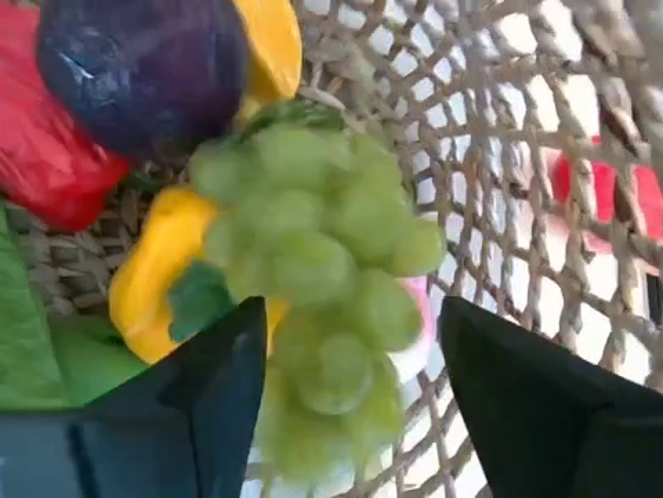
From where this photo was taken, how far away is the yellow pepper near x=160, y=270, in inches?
Approximately 5.1 in.
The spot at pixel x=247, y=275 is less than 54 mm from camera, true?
No.
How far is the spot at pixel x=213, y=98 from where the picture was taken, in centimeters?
I'd say 13.2 cm.
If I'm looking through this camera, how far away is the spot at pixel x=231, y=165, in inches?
Approximately 4.8 in.
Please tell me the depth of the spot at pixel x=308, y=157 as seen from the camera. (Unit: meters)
Estimated at 0.116 m.
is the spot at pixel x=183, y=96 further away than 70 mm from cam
Yes.
